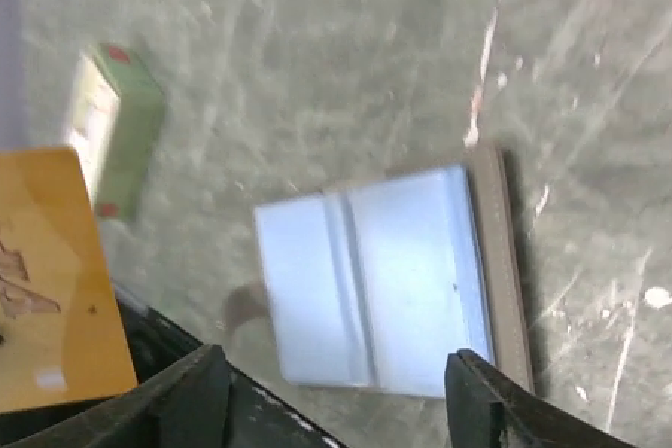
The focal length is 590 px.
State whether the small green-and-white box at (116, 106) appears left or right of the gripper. left
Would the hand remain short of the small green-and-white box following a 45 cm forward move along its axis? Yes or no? no
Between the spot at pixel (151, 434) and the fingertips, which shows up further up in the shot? the fingertips
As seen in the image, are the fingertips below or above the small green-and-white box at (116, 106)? below
